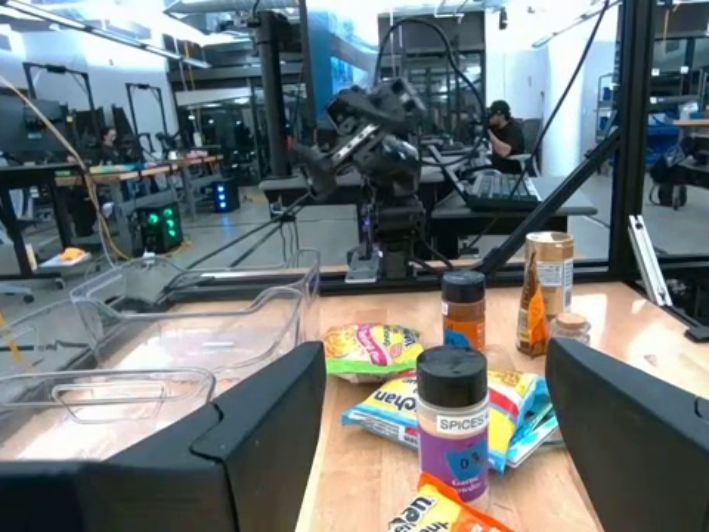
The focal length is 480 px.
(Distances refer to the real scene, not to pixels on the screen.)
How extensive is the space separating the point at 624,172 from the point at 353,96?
0.421m

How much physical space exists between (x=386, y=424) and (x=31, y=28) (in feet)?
18.569

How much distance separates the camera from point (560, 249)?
1.634ft

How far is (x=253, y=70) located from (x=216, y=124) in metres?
0.689

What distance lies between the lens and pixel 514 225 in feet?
3.286

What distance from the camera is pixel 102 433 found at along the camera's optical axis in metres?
0.453

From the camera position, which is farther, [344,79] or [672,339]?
[344,79]

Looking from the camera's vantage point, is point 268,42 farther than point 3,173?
No

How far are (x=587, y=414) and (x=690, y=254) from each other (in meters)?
0.868

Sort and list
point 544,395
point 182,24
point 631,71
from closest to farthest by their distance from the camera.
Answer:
point 544,395 < point 631,71 < point 182,24

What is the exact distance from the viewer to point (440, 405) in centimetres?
28.7

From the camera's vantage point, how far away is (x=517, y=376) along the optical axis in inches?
16.01

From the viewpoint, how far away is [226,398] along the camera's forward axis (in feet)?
0.254

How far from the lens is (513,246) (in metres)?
0.733

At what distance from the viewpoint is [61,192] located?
162.83 inches

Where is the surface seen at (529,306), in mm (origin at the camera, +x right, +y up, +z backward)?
(198, -46, -527)

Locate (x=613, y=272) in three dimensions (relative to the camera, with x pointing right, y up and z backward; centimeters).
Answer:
(41.3, -1.1, -73.1)

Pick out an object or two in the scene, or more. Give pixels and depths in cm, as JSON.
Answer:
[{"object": "black-lidded jar", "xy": [451, 418], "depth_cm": 28.7}]
